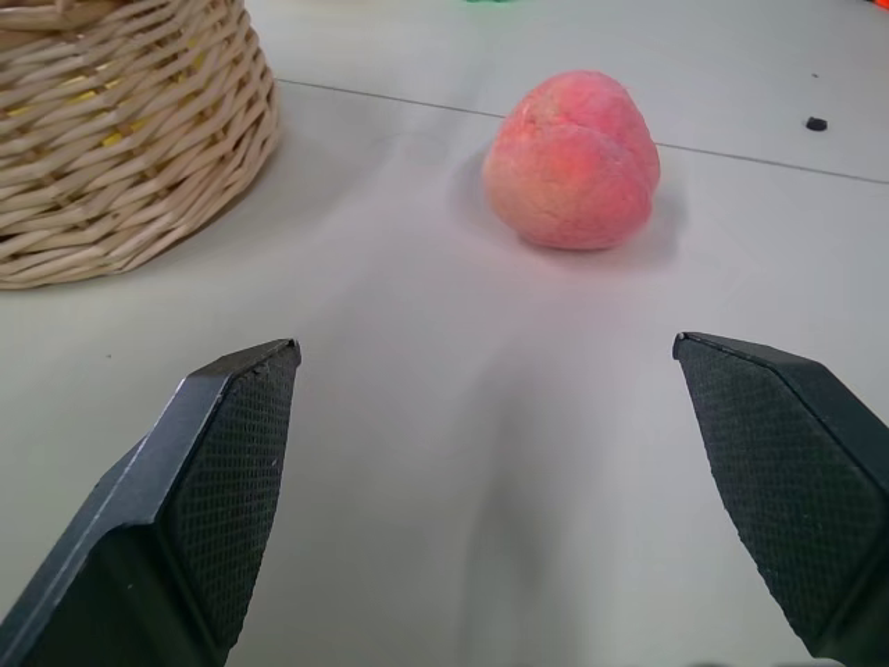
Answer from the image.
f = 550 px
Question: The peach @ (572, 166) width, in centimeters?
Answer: My estimate is 6.3 centimeters.

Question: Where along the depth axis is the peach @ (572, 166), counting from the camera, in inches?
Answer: 7.5 inches from the camera.

